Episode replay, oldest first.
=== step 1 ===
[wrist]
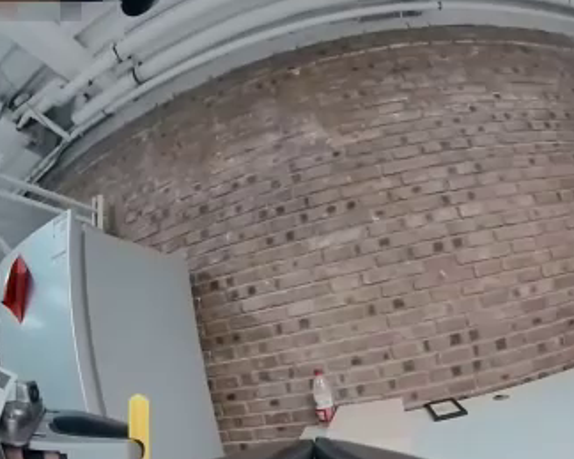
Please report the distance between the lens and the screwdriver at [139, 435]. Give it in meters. about 0.189 metres
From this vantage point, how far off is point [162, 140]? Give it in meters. about 1.481 metres
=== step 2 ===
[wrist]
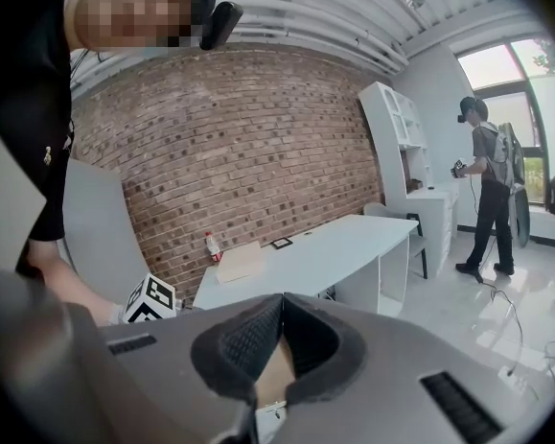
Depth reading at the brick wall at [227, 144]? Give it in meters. about 0.881 metres
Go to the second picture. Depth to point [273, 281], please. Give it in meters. about 0.576 metres
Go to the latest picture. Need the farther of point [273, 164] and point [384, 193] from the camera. point [384, 193]
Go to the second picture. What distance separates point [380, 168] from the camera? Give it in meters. about 1.336 metres
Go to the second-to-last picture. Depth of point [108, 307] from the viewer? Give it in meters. about 0.644 metres
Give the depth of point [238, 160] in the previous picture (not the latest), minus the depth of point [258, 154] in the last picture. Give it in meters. 0.335 metres
